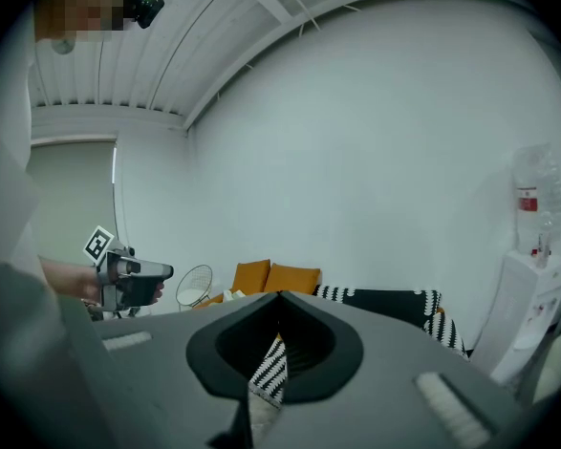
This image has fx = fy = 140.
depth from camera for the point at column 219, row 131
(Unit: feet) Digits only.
5.4
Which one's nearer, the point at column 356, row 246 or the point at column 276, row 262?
point at column 356, row 246
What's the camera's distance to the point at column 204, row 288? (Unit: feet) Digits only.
6.4
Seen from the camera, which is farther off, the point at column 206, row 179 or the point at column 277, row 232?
point at column 206, row 179
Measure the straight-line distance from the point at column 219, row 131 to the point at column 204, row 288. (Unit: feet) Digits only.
7.5
